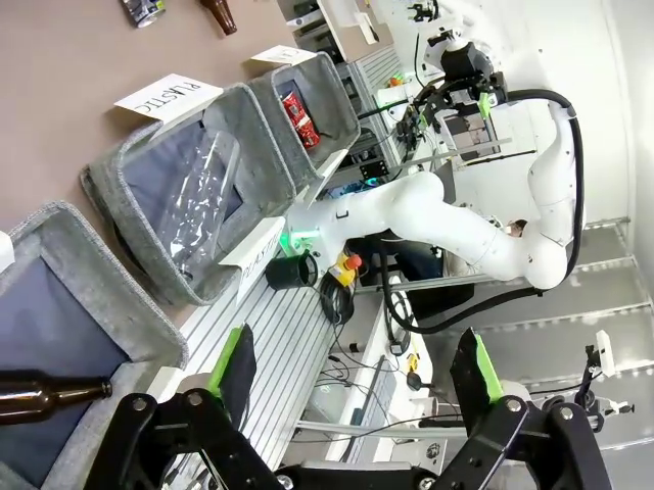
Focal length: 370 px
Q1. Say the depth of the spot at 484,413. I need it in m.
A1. 0.098

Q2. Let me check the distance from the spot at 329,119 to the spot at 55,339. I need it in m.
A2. 0.766

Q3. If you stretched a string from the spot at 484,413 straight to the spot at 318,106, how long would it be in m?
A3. 0.873

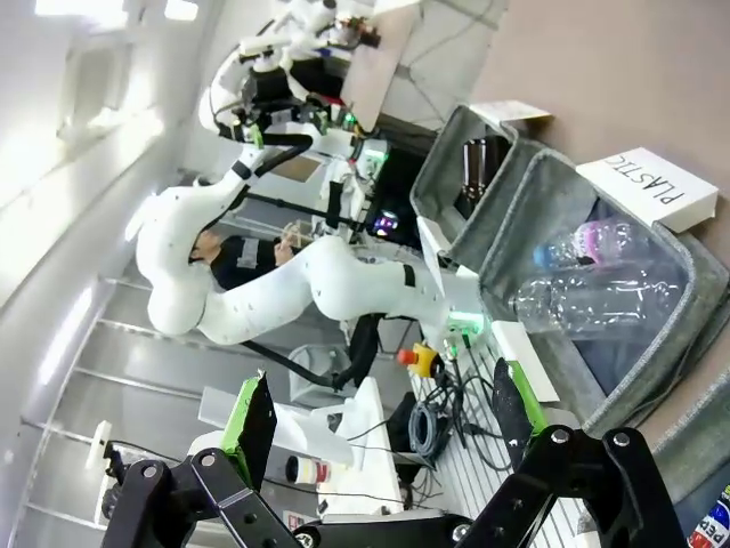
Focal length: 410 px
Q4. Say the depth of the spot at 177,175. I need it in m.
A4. 5.404

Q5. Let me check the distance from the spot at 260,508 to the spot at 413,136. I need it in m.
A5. 2.255

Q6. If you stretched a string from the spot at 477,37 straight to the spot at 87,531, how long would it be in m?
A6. 3.584

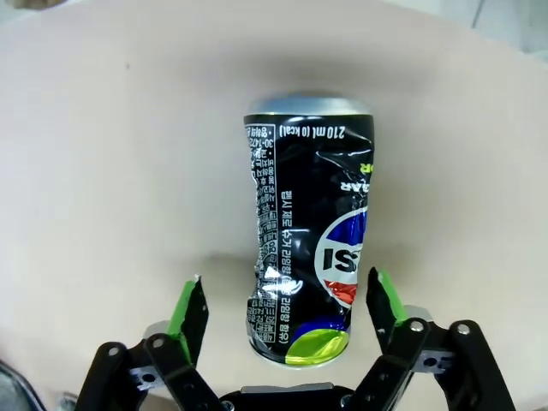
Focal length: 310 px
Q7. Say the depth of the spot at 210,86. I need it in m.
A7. 0.145

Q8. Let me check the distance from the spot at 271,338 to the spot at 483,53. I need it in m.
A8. 0.178

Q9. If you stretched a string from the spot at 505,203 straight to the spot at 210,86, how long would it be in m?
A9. 0.172

